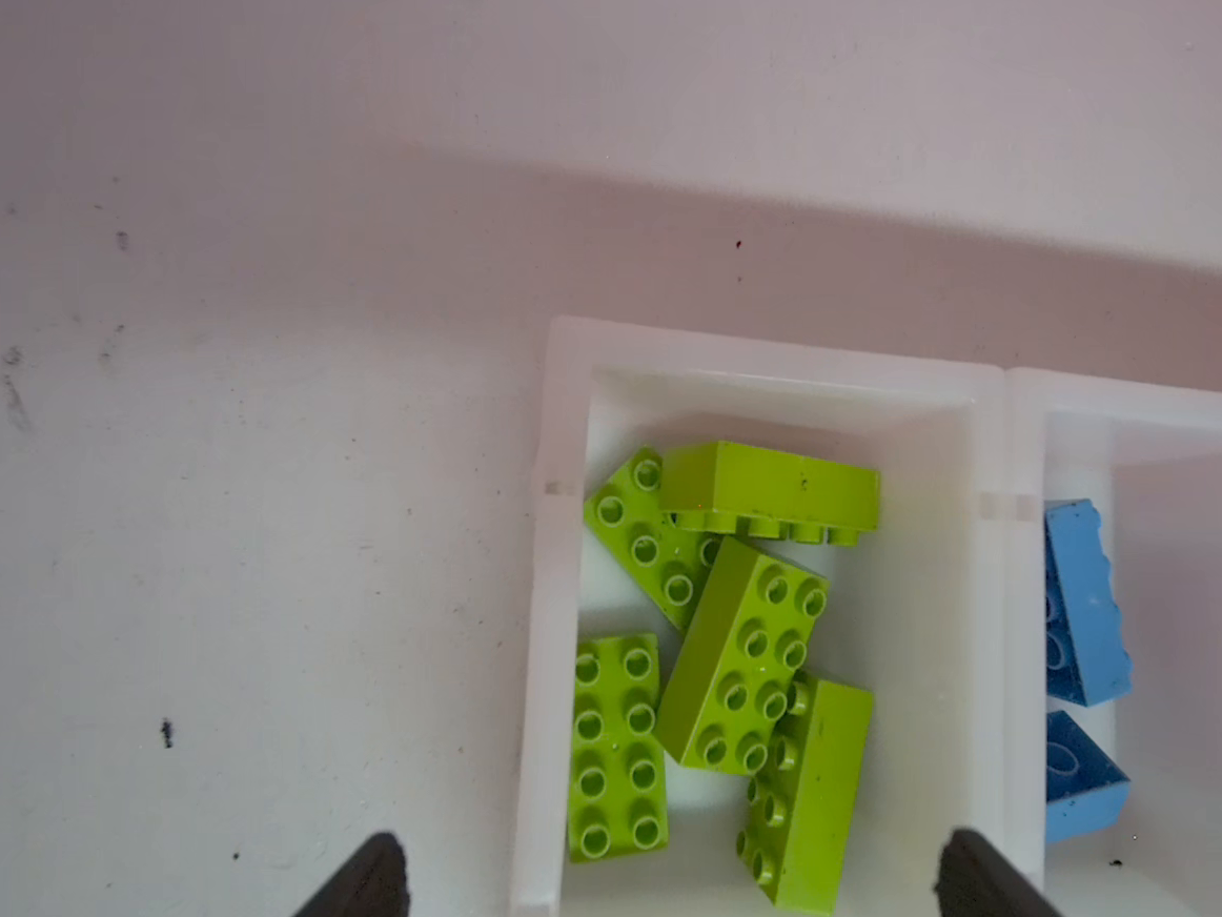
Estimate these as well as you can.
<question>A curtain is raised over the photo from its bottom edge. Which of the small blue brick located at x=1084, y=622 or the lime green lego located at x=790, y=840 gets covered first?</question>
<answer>The lime green lego</answer>
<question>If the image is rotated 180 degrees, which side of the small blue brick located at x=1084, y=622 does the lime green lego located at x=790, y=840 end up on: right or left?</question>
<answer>Right</answer>
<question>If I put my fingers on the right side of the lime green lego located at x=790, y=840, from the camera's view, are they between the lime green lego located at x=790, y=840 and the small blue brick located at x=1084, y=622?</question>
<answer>Yes</answer>
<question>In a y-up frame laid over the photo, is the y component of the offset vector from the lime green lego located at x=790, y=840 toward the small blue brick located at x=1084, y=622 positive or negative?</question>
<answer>Positive</answer>
